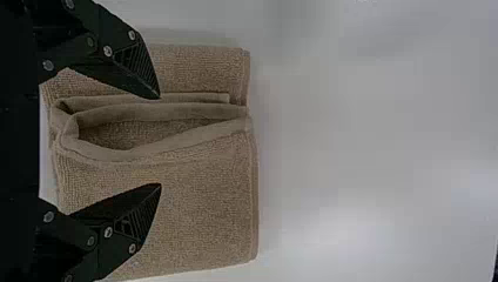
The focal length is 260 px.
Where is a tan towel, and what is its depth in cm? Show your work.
Location: (128, 143)
Opposite edges: (58, 191), (257, 179)
Apparent size = √((257 - 58)² + (191 - 179)²) = 199 px
Actual size ≈ 17.5 cm
Depth = focal length × actual size / apparent size = 260 × 17.5 / 199 = 22.9 cm
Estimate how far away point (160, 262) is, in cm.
24.6
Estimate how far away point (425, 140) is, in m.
0.339
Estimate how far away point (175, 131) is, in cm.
23.9
